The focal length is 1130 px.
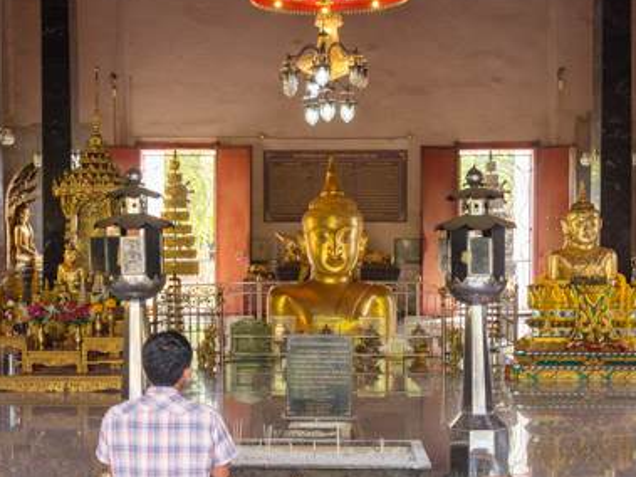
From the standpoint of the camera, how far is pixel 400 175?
17.7 m

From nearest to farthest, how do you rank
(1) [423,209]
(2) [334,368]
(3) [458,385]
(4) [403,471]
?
1. (4) [403,471]
2. (2) [334,368]
3. (3) [458,385]
4. (1) [423,209]

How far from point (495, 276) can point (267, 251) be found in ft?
38.4

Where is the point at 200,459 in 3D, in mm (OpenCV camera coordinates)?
(-430, 807, 4122)

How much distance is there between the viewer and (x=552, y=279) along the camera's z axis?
10.9 metres

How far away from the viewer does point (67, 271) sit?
11.5 meters

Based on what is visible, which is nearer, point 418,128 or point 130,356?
point 130,356

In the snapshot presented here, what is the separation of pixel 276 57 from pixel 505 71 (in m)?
3.58

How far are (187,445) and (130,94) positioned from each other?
46.5 ft

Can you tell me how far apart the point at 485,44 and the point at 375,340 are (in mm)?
7873

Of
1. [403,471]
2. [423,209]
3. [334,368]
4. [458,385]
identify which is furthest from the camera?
[423,209]

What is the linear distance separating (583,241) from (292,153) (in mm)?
7407

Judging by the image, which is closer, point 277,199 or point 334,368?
point 334,368

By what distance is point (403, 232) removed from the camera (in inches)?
697

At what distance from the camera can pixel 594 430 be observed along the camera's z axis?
7.81m

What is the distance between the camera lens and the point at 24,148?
58.3 ft

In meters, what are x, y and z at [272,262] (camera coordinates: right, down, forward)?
(-0.69, 0.37, 17.39)

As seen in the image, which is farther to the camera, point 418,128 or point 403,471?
point 418,128

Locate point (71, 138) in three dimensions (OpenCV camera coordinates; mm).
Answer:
(-2984, -1205, 13800)

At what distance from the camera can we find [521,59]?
1773cm

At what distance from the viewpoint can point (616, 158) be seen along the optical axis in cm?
1333

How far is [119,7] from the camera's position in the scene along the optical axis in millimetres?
17728

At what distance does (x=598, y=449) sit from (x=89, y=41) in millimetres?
12571
